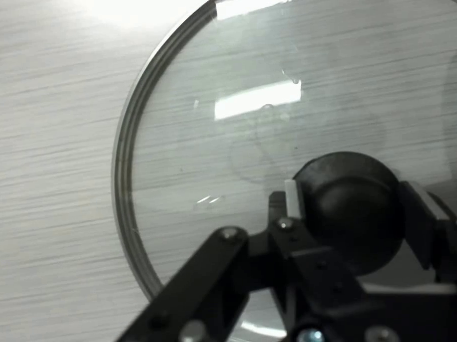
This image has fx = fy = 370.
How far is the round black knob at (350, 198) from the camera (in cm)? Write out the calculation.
Physical size ≈ 5.6 cm
Edges: (339, 152), (368, 273)
Size in the image = √((368 - 339)² + (273 - 152)²) = 124 px
Depth = focal length · physical size / size in the image = 370 · 5.6 / 124 = 16.7 cm
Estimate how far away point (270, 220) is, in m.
0.142
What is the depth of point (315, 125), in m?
0.204
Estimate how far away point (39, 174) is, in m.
0.215
